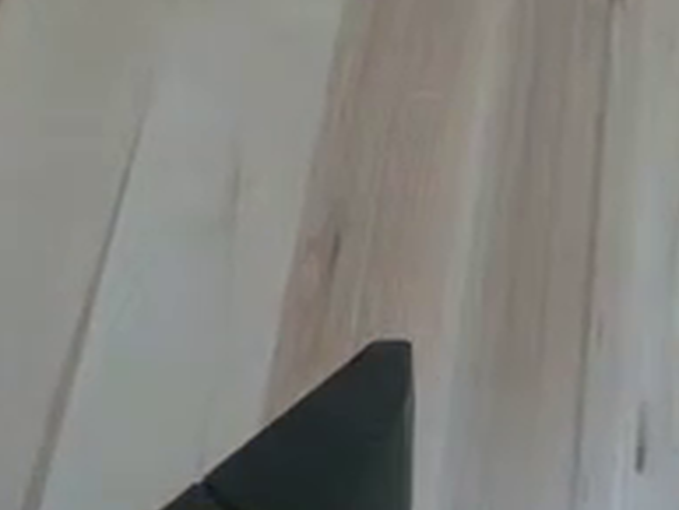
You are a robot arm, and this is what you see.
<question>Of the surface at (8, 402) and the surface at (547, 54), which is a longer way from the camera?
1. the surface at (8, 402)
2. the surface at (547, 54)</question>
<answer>2.</answer>
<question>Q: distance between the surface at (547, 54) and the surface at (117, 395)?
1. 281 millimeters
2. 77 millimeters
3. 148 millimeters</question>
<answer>3.</answer>
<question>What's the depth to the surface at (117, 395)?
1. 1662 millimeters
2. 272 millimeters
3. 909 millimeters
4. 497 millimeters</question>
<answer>2.</answer>
